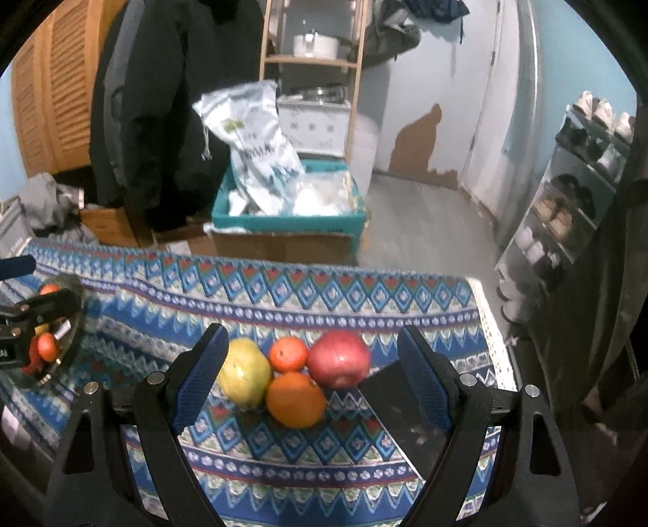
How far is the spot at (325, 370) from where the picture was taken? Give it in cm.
23.9 cm from the camera.
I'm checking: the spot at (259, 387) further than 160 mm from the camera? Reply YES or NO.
YES
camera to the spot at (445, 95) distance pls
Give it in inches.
Depth: 45.6 in.
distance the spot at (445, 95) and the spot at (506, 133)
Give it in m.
~0.467 m
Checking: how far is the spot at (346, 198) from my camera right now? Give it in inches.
It's 21.5 in away.
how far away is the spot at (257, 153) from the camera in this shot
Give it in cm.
That's 54.6 cm.
